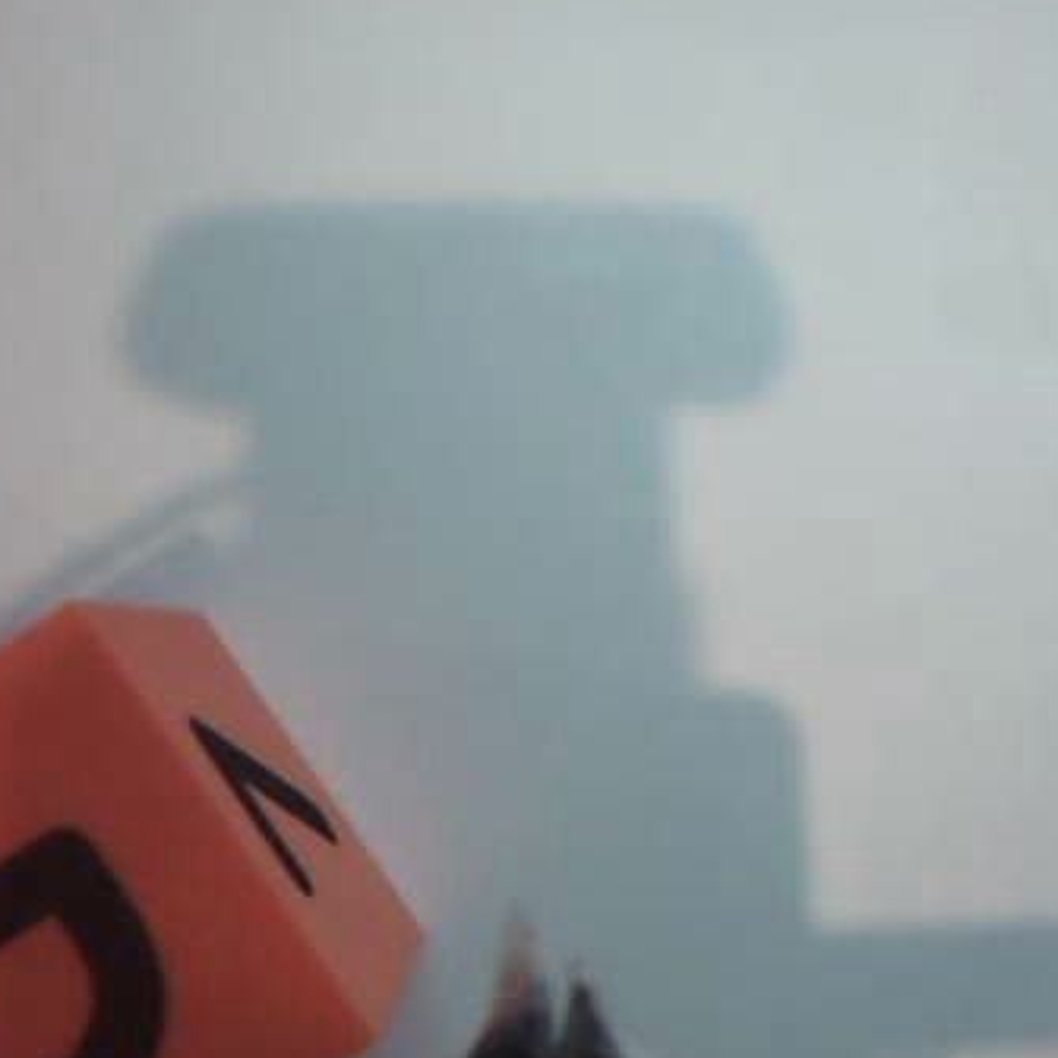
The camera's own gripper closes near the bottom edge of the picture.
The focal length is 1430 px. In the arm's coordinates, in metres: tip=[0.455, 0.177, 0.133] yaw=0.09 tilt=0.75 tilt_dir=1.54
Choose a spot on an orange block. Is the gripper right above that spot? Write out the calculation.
Orange block: at (71, 923)
Going straight down, the gripper lands at: (544, 884)
Offset right in the image ≈ -0.045 m
Offset up in the image ≈ 0.001 m
Image right, in the arm's axes = (cos(yaw), sin(yaw)) = (cos(0.09), sin(0.09)) = (0.996, 0.090)
Image up, in the arm's axes = (-sin(yaw), cos(yaw)) = (-0.090, 0.996)
Move = offset right · image right + offset up · image up = -0.045 · (0.996, 0.090) + 0.001 · (-0.090, 0.996) = (-0.045, -0.003) m
Goal = tip + move = (0.455, 0.177) + (-0.045, -0.003) = (0.410, 0.174) m
Distance to move = √((-0.045)² + (-0.003)²) = 0.045 m
Lined up (within 0.02 m)? 0.045 ≥ 0.02, so no
